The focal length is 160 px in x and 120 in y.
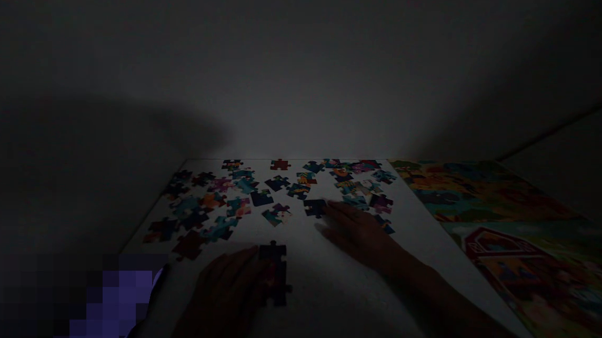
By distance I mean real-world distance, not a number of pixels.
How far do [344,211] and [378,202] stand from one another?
0.365ft

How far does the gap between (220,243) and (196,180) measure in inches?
7.97

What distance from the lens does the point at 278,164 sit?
448mm

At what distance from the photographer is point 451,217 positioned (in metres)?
0.374

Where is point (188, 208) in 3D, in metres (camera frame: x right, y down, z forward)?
(-0.231, 0.108, 0.321)

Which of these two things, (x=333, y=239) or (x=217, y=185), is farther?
(x=217, y=185)

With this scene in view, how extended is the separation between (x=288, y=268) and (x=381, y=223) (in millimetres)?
204

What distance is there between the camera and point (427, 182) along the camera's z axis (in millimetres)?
445

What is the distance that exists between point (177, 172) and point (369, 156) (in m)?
0.529

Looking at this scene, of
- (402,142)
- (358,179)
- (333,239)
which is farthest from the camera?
(402,142)

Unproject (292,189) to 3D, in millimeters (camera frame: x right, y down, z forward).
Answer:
(-22, 64, 381)

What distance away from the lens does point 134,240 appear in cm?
26.8

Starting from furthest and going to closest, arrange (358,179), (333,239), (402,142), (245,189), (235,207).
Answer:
(402,142)
(358,179)
(245,189)
(235,207)
(333,239)

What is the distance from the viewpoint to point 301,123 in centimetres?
46.3

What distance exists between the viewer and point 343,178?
426 mm

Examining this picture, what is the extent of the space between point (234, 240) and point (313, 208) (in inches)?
6.56

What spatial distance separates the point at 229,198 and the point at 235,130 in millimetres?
241

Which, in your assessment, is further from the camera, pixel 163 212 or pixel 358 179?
pixel 358 179

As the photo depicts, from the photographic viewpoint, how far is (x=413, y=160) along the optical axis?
1.660 ft

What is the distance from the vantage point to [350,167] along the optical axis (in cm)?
46.3

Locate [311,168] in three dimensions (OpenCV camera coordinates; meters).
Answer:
(0.026, -0.004, 0.447)

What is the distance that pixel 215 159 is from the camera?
0.440 meters

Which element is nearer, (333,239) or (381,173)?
(333,239)
